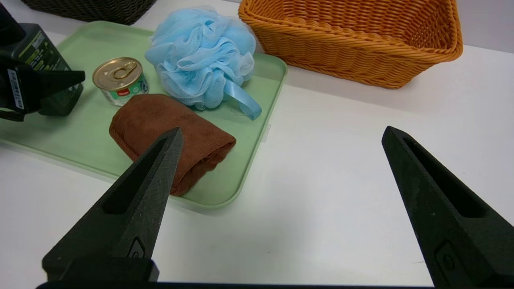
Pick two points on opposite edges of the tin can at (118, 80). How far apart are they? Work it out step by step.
True span ~ 6.0 cm
Endpoints: (100, 90), (142, 69)
Span in the image = sqrt((142 - 100)**2 + (90 - 69)**2) = 47 px
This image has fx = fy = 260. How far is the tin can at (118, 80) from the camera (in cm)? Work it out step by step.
Depth = focal length * true span / span in the image = 260 * 6.0 / 47 = 33.2 cm
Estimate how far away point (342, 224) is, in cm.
27.6
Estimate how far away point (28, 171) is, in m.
0.308
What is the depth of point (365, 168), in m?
0.315
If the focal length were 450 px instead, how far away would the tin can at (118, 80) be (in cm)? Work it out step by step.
Depth = focal length * true span / span in the image = 450 * 6.0 / 47 = 57.4 cm
